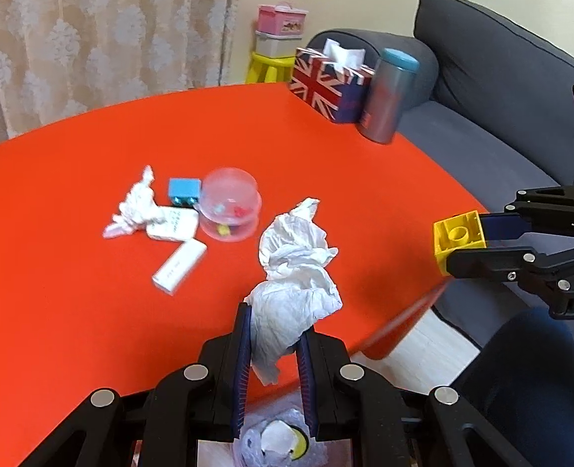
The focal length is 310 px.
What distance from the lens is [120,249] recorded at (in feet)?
0.853

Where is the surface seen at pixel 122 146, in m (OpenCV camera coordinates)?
(-0.231, -0.124, 0.376)

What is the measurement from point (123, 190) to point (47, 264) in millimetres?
125

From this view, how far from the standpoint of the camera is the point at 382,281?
0.288 meters

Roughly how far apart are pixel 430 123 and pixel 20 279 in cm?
91.9

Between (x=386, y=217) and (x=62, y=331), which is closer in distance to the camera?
(x=62, y=331)

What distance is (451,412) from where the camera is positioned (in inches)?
2.30

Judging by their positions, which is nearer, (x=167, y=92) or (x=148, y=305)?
(x=148, y=305)

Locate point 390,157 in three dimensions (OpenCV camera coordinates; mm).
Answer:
(168, -122, 466)

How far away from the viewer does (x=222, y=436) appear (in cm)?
6.4

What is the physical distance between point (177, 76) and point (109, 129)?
96.2cm

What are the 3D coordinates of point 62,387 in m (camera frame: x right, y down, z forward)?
(-0.167, 0.115, 0.162)

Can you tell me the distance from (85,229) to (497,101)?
3.795ft

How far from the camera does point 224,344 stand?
0.094 meters

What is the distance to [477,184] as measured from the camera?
22.07 inches

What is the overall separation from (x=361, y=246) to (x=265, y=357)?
0.736ft

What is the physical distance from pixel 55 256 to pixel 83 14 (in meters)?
1.030

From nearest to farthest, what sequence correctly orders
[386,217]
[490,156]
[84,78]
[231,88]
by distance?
[386,217], [231,88], [490,156], [84,78]

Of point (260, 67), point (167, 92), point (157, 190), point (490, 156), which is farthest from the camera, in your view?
point (260, 67)

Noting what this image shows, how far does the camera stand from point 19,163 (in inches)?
12.55

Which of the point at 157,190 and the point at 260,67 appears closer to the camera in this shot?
the point at 157,190

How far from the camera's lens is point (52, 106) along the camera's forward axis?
811 millimetres

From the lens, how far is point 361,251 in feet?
1.025
